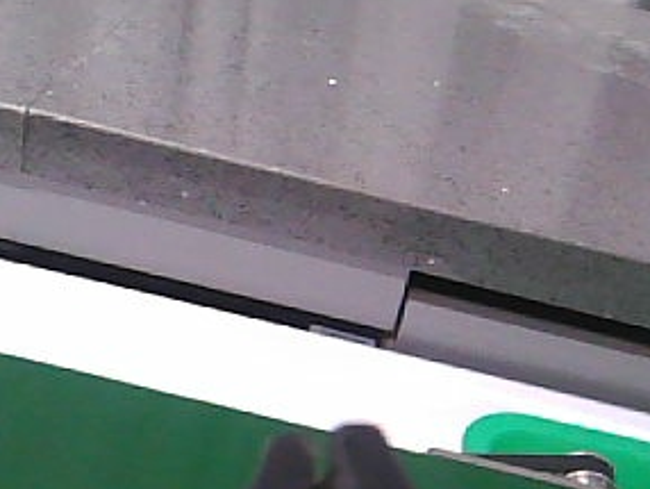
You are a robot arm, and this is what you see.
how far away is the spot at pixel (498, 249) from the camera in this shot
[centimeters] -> Roughly 60.1 cm from the viewpoint.
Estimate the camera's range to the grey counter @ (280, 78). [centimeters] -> 72.7 cm from the camera.
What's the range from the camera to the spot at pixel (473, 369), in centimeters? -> Somewhere near 65.3 cm.
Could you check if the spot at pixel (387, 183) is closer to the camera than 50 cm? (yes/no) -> no
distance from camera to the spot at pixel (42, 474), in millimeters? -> Somewhere near 391 mm.
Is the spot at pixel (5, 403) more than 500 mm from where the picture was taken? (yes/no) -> no
